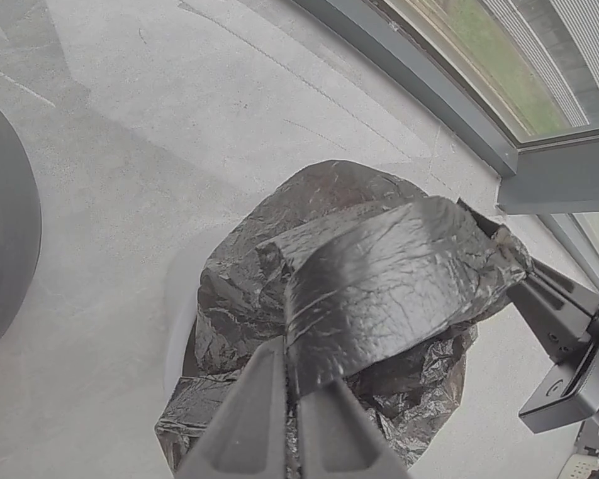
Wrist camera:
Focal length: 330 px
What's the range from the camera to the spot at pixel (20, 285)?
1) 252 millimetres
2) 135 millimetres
1
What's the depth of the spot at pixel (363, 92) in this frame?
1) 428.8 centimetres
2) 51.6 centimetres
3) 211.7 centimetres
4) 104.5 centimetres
2
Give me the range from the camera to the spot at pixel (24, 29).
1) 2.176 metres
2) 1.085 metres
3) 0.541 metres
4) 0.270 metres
4
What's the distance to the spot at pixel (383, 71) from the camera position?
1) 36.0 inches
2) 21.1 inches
2
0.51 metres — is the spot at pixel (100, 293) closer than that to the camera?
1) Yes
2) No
1
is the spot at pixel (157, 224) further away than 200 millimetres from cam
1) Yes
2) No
1
